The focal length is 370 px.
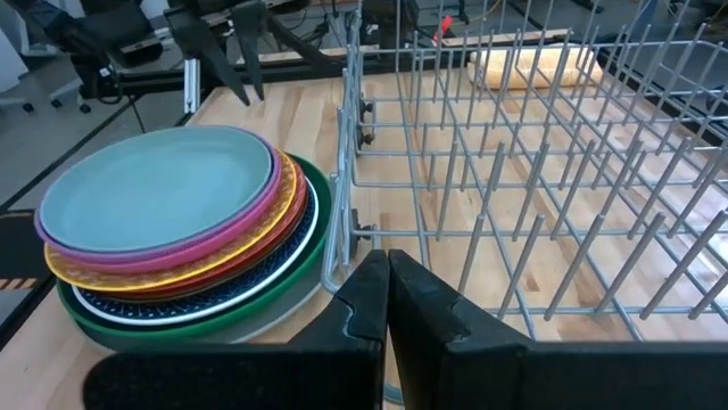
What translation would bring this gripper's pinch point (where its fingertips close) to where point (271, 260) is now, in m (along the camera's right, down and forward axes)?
(-0.082, 0.028, 0.184)

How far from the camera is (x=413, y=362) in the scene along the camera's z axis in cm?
7.6

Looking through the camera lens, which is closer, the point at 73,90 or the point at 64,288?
the point at 64,288

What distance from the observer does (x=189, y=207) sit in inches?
12.64

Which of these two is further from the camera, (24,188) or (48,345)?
(24,188)

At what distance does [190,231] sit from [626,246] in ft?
1.219

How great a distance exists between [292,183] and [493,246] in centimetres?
19.2

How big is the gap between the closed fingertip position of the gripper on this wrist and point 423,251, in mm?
242

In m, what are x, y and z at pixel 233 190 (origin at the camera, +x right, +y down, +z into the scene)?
(-0.115, -0.009, 0.334)

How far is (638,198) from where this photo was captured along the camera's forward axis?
370 millimetres

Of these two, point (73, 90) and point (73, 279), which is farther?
point (73, 90)

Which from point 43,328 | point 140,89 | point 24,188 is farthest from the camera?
point 24,188

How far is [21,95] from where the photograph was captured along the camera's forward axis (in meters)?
3.404

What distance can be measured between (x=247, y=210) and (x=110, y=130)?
3.204 meters

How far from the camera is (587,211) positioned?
0.365 metres

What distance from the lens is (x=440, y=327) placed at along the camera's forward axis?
0.063 m

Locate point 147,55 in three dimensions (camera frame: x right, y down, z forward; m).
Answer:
(-0.207, -0.140, 0.354)

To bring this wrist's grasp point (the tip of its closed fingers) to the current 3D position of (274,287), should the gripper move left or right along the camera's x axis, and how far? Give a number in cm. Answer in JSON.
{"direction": "left", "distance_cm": 7.7}

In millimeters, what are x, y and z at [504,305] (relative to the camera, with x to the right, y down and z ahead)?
(106, 78, 274)

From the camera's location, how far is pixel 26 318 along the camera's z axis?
1.064 feet

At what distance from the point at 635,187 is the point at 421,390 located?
0.421 metres

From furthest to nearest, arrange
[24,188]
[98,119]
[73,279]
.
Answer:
[98,119] > [24,188] > [73,279]

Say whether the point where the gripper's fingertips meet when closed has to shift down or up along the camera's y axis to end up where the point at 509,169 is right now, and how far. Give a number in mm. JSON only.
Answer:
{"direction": "up", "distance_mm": 55}

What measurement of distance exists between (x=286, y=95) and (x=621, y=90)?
1.802ft

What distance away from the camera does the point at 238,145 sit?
0.379m

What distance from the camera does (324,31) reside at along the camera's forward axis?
6.479 ft

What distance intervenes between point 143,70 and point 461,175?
29.74 inches
